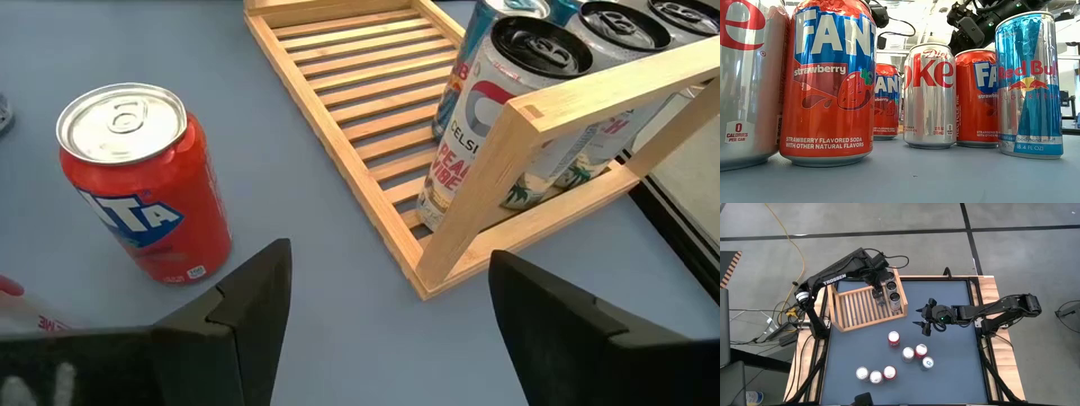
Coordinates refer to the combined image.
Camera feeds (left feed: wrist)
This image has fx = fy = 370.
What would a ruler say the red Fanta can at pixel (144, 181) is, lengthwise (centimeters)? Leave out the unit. 12.8
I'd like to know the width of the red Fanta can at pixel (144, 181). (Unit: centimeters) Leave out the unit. 6.5
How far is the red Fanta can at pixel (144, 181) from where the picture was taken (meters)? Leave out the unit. 0.164
